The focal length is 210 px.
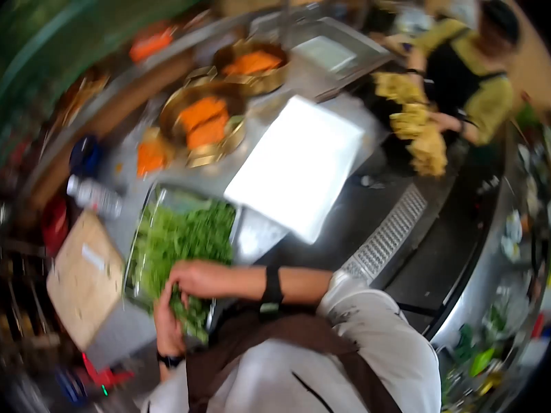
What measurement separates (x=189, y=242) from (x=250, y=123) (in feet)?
1.452

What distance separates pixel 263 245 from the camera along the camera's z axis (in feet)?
1.857

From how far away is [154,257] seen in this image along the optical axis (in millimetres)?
508

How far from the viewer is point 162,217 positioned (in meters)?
0.565

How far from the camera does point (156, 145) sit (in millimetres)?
550

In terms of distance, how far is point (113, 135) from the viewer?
2.069ft

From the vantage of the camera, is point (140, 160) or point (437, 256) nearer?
point (140, 160)

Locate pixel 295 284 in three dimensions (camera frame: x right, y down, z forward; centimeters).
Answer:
(3.7, 13.9, 35.8)

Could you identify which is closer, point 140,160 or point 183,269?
point 183,269

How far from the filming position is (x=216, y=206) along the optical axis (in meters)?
0.576

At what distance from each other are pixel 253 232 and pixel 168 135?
43.8 cm

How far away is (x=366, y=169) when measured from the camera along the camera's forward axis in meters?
1.462

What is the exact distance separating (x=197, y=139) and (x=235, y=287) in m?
0.472

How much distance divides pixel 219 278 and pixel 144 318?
0.398m

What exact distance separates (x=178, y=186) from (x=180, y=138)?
17.5cm

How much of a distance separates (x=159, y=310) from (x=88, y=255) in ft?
1.460

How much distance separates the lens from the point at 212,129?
2.007 feet

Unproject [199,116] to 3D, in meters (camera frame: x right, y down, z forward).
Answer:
(-0.236, -0.284, 0.593)

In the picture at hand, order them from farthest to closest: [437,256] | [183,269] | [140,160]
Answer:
[437,256]
[140,160]
[183,269]

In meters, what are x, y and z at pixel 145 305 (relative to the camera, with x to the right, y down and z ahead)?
(-0.386, 0.306, 0.499)

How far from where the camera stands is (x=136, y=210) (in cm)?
60.4

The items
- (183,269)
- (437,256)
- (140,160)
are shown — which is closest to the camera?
(183,269)
